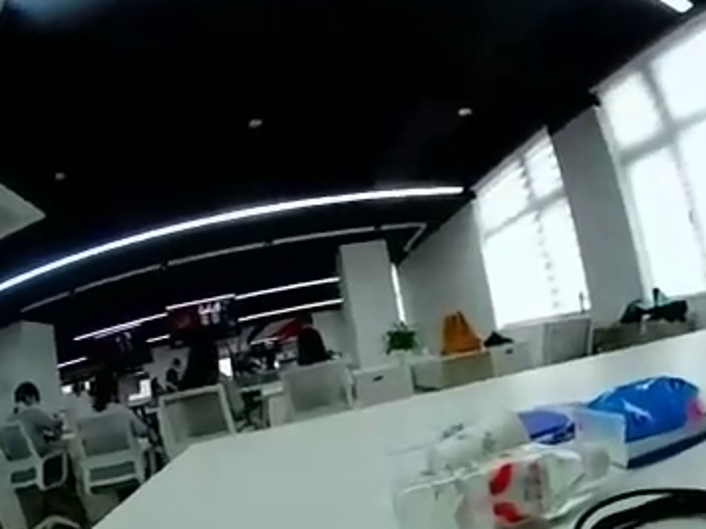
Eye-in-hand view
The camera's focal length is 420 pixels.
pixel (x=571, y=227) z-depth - 392.0 centimeters.
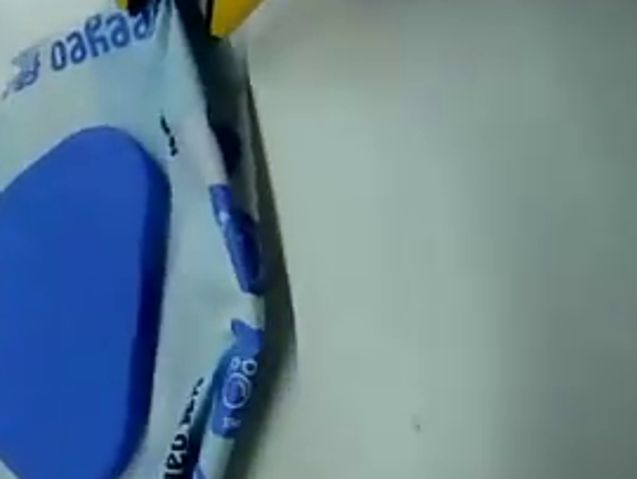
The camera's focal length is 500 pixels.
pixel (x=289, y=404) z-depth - 11.2 centimeters.
